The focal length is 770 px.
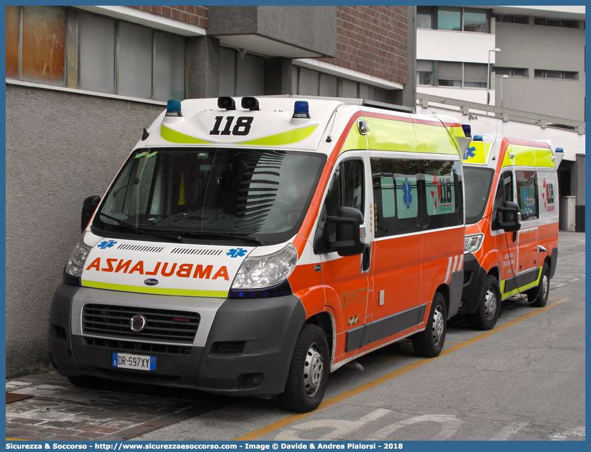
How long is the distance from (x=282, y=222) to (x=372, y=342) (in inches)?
77.4

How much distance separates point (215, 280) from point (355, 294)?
1678 millimetres

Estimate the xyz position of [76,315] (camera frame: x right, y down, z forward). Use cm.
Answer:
(-180, 74, 634)

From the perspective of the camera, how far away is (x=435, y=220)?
9016 millimetres

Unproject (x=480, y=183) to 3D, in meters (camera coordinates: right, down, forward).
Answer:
(2.80, -0.64, 11.68)

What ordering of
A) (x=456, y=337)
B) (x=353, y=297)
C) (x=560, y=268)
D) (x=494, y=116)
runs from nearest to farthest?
(x=353, y=297)
(x=456, y=337)
(x=560, y=268)
(x=494, y=116)

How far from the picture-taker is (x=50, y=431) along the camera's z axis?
19.4 ft

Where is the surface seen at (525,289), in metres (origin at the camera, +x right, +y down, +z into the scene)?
(3.85, 1.07, 12.90)

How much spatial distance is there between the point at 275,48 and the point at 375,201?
5640mm

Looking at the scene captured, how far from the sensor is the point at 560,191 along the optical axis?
42562 millimetres

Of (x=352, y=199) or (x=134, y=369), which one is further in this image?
(x=352, y=199)

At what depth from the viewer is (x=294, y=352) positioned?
20.7ft

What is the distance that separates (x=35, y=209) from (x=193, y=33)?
401cm

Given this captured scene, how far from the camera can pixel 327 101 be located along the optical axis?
7.37m

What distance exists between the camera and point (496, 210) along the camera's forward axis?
37.4ft

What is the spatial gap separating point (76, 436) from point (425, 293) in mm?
4422

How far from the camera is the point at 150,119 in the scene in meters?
10.0

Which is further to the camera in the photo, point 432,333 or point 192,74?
point 192,74

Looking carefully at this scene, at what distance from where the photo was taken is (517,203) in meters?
12.3

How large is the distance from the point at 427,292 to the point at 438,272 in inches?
15.7

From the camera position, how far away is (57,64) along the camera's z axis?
29.4ft

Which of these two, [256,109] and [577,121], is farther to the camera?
[577,121]

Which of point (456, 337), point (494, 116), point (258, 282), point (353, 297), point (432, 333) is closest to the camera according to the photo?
point (258, 282)
